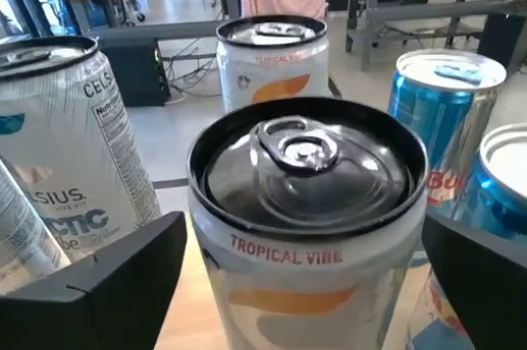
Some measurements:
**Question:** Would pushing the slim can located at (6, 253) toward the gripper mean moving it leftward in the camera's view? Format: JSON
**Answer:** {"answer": "no"}

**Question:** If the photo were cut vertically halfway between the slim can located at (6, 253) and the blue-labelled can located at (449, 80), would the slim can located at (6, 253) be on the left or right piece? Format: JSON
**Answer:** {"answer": "left"}

